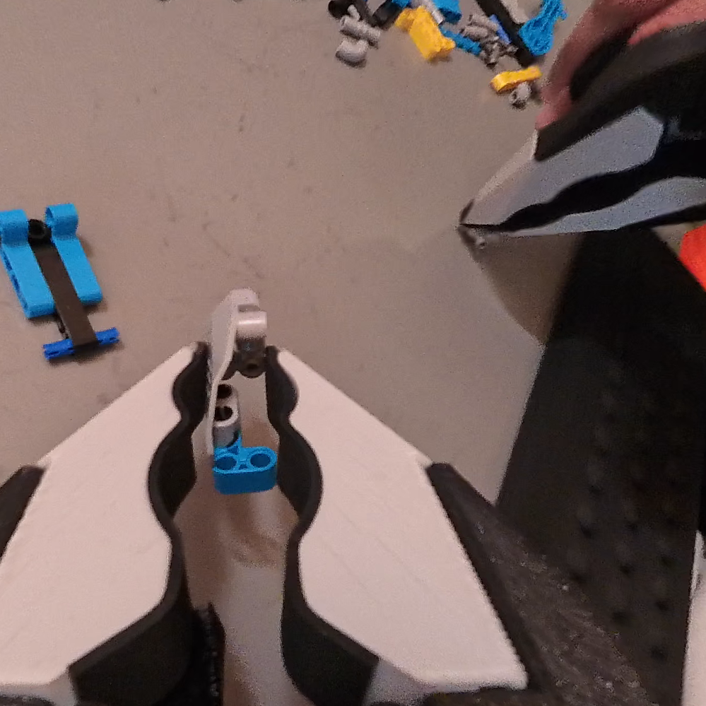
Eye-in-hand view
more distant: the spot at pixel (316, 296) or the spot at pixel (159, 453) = The spot at pixel (316, 296)
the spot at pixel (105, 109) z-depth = 9 inches
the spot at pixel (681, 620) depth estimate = 10 inches
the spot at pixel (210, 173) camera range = 9 inches
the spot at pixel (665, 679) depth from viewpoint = 9 inches
